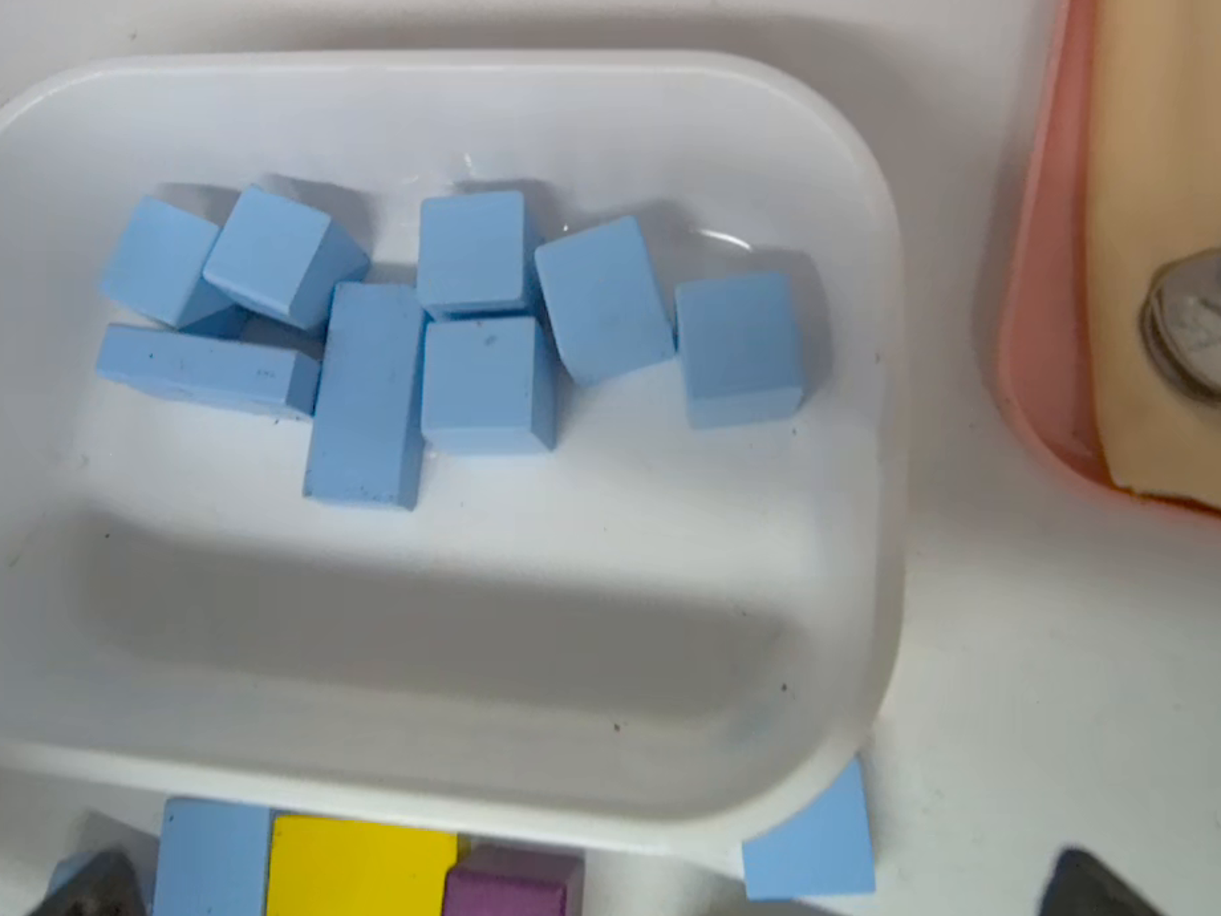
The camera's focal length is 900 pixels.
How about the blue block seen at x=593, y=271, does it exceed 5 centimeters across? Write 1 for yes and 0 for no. 0
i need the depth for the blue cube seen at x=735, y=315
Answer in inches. 9.1
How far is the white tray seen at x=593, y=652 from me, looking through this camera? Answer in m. 0.244
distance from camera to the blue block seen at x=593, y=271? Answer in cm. 23.9
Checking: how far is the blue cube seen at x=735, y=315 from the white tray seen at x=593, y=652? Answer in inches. 3.7
